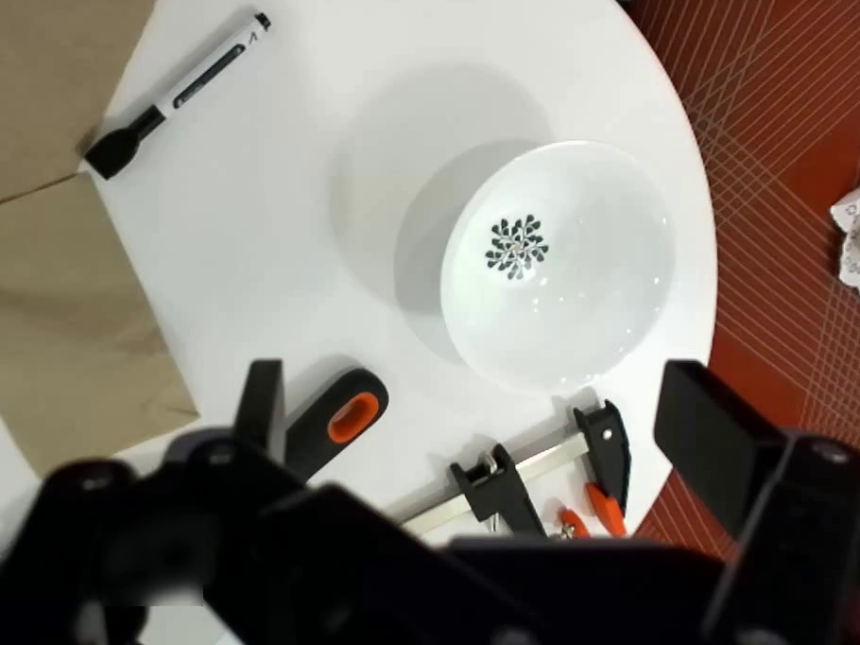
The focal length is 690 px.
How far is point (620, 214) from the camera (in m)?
0.42
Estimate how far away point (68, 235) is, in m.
0.38
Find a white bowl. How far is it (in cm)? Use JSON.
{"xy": [557, 263], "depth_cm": 45.5}
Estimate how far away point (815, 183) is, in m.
0.82
